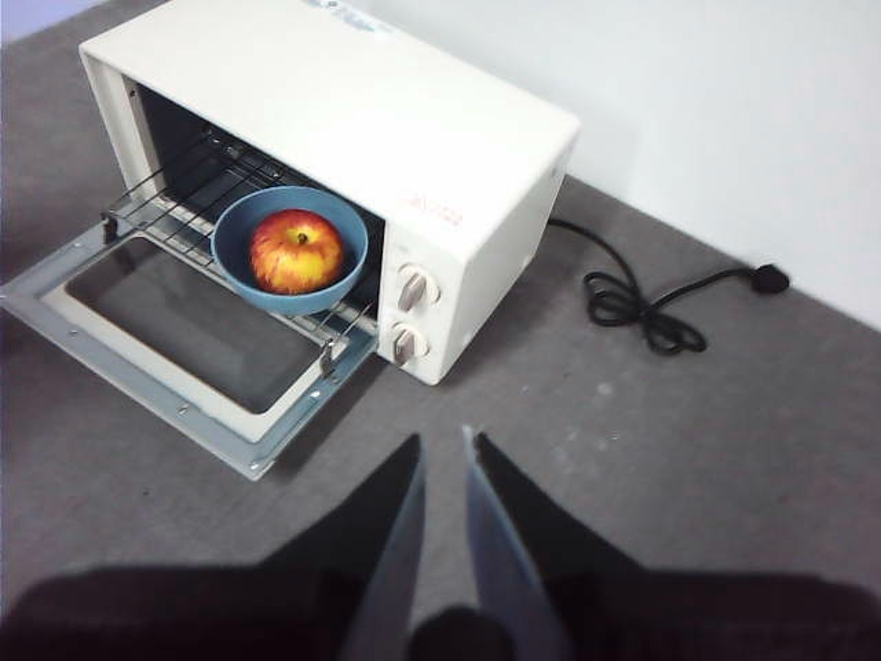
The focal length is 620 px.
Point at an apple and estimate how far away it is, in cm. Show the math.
Position in the image: (295, 244)
Edge pixels: (249, 252), (343, 252)
Span in pixels = 343 - 249 = 94 px
Real span ~ 6.9 cm
Depth = focal length * real span / span in pixels = 620 * 6.9 / 94 = 45.5 cm
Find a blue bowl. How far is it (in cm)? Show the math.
Position in the image: (230, 240)
Edge pixels: (212, 250), (366, 250)
Span in pixels = 366 - 212 = 154 px
Real span ~ 11.7 cm
Depth = focal length * real span / span in pixels = 620 * 11.7 / 154 = 47.1 cm
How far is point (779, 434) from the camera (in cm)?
61.9
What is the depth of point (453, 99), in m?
0.510
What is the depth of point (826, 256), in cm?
69.7
